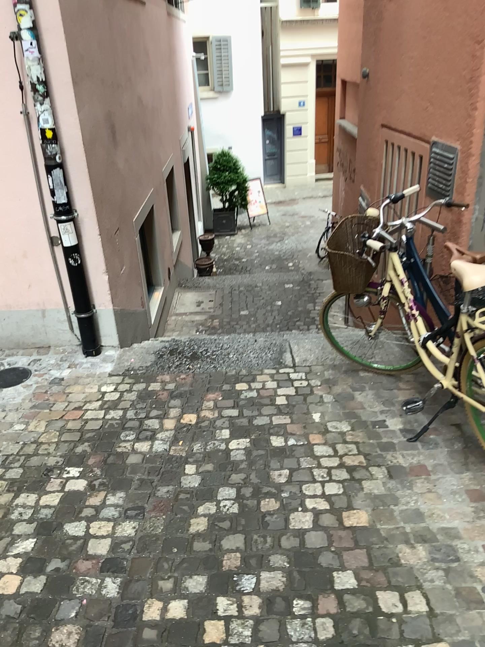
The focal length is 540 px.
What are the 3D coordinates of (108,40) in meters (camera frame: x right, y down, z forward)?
(-0.94, -1.95, 3.79)

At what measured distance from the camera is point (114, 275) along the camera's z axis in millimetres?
4090

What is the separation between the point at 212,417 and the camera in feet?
10.1

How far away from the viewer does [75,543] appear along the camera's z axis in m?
2.16

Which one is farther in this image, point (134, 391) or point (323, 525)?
point (134, 391)

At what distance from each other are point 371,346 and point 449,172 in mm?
1219

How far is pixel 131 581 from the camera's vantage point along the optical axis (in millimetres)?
1987

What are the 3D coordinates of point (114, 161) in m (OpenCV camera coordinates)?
(-0.95, -1.15, 4.00)

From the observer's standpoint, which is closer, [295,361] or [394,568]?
[394,568]

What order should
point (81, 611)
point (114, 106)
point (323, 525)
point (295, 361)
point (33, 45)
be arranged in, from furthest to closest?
point (114, 106), point (295, 361), point (33, 45), point (323, 525), point (81, 611)

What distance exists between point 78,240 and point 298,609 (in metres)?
2.61

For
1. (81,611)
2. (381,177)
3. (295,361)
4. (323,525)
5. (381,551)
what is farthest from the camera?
(381,177)

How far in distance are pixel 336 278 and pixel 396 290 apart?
1.06 feet

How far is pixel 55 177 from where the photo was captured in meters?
3.32

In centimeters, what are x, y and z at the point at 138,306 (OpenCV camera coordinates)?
(-90, -9, 472)

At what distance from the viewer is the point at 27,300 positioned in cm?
377

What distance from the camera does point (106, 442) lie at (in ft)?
9.35

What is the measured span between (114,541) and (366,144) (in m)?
3.81

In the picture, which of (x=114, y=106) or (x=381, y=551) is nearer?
(x=381, y=551)

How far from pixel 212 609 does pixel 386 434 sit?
132 centimetres

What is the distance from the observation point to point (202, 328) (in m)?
4.64

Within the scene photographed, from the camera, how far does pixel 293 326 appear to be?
182 inches

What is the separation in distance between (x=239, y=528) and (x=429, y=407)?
1250mm
